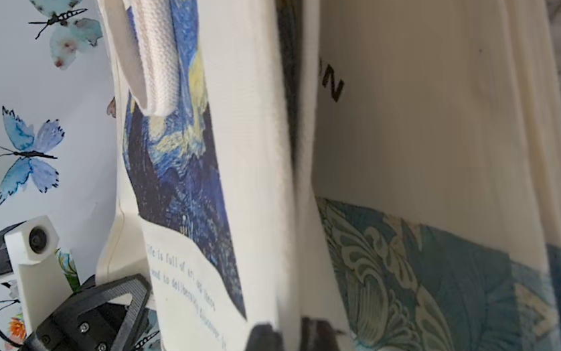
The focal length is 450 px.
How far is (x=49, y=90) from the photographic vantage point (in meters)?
0.71

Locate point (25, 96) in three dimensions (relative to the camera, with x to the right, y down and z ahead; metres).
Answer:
(-0.400, -0.118, 0.695)

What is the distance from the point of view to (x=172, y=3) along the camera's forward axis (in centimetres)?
16.2

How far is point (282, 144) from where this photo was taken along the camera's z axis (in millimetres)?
87

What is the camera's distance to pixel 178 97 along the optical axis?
191 millimetres

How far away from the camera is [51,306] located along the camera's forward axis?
0.38m

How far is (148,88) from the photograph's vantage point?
20.5 centimetres

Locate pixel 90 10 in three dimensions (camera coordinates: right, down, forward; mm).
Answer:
(-313, -256, 709)

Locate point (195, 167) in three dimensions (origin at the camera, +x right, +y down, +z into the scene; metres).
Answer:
(-0.034, -0.004, 0.181)

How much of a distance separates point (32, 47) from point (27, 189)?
0.693ft

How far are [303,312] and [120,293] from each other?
1.022 ft

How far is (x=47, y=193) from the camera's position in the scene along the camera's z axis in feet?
2.44

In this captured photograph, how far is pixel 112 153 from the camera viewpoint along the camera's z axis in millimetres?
778

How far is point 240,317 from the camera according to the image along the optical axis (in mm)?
154
